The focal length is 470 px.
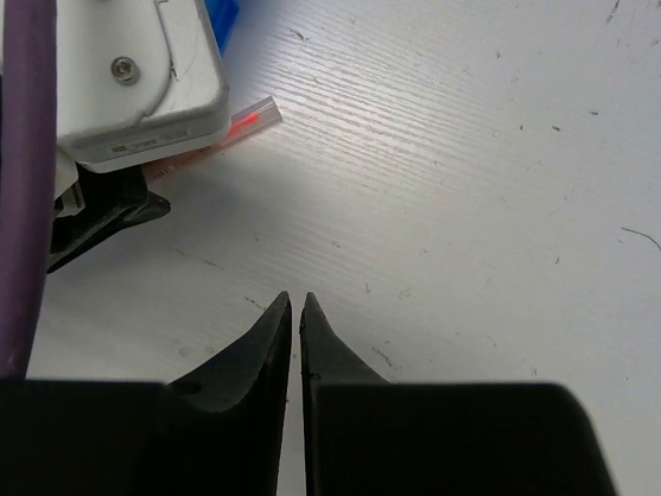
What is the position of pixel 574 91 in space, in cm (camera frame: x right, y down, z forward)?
(13.4, -8.6, 25.8)

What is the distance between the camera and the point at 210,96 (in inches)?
3.97

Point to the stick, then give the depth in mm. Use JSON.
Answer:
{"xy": [247, 118], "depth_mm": 261}

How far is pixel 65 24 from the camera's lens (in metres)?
0.095

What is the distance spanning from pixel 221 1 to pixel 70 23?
0.499ft

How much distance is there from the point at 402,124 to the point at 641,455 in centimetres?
23.9

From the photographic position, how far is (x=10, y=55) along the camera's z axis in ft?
0.258

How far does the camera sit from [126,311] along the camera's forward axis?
0.273 meters

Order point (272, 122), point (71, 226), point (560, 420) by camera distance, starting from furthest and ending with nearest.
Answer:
point (272, 122), point (71, 226), point (560, 420)

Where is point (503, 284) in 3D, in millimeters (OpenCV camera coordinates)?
(99, 21, 268)

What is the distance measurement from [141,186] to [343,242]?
13.5 cm

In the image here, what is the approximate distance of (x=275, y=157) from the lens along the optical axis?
0.264m

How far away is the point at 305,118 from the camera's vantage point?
26.1 centimetres

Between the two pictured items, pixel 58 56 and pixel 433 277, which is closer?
pixel 58 56

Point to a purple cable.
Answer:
(19, 197)

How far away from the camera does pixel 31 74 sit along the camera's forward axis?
7.9 cm

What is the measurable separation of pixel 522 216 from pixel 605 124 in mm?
67

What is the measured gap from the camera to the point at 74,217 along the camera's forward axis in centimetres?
16.2

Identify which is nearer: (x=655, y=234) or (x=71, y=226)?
(x=71, y=226)
